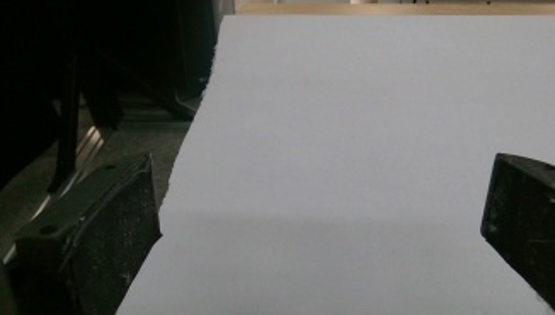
Prompt: Find the depth of the point at [177, 109]. Use meters. Leave out the unit.
Response: 1.349

Prompt: In this picture, how far from the camera is the point at [271, 0] (meters)? Leave out the unit.
Response: 2.482

Prompt: Can you see whether the point at [426, 31] or the point at [63, 137] is farther from the camera?
Response: point at [63, 137]

